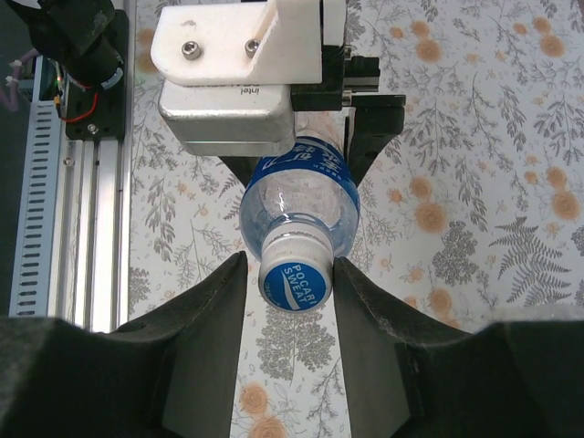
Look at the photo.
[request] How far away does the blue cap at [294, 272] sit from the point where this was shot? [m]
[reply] roughly 0.138 m
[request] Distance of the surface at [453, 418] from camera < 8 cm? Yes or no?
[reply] yes
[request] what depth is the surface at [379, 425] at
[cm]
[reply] roughly 7.6 cm
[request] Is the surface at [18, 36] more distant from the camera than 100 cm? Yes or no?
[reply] no
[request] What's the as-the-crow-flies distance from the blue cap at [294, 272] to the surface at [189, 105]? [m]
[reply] roughly 0.070 m
